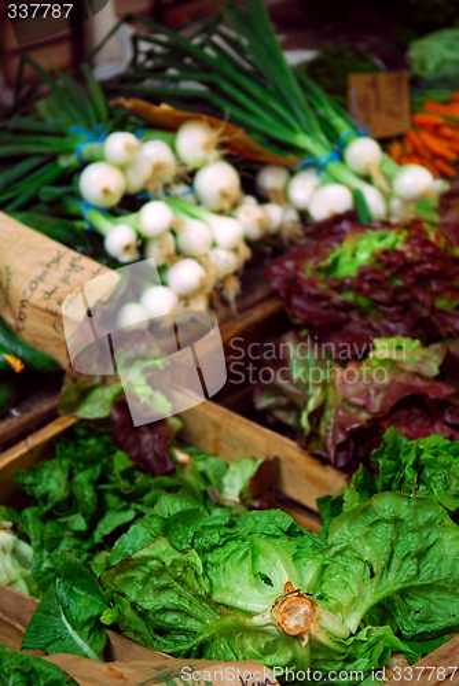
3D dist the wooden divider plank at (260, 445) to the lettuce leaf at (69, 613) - 44cm.
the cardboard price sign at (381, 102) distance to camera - 216cm.
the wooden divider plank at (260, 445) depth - 158cm.
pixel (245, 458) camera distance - 158cm.
